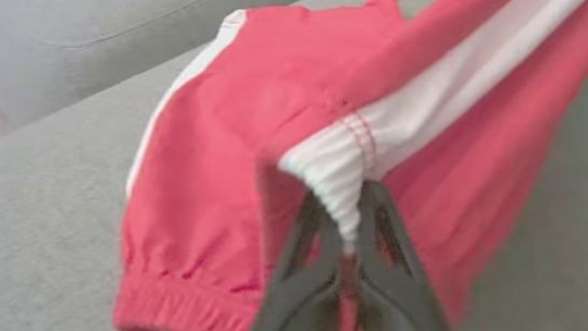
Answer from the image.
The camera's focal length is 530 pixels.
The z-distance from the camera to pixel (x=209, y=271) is 20.3 centimetres.
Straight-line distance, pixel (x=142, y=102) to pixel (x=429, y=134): 28.0 centimetres.
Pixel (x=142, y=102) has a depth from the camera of 36.6 centimetres.
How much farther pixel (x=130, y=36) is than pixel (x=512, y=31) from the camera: 41.2 centimetres.
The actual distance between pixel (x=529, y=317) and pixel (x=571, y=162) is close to 9.4 centimetres.
